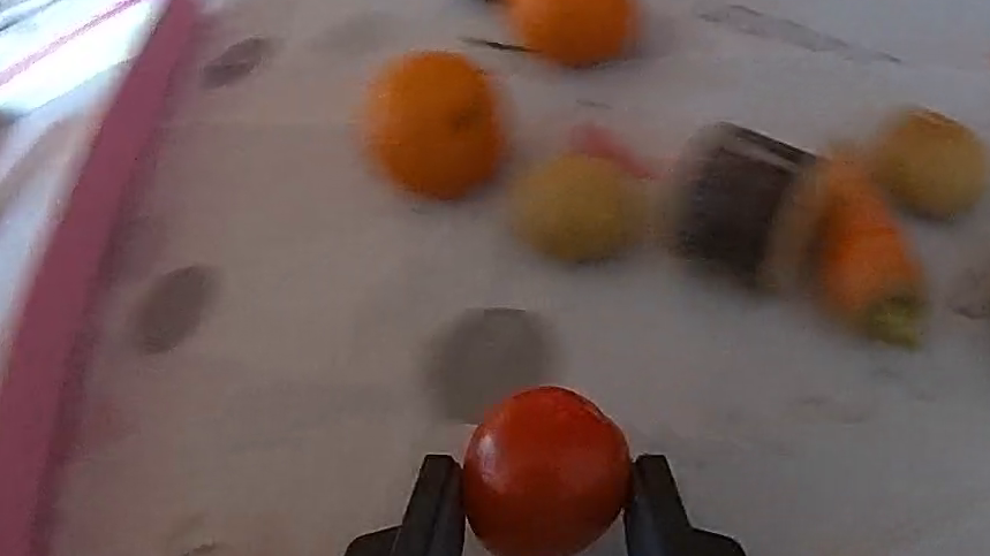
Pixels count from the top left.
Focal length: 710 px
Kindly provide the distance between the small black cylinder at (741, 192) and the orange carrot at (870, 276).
Best guess: 3.1 cm.
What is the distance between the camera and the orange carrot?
Looks like 13.1 cm.
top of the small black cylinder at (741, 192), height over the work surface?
It reaches 2.7 cm.
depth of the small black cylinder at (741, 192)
13.8 cm from the camera.
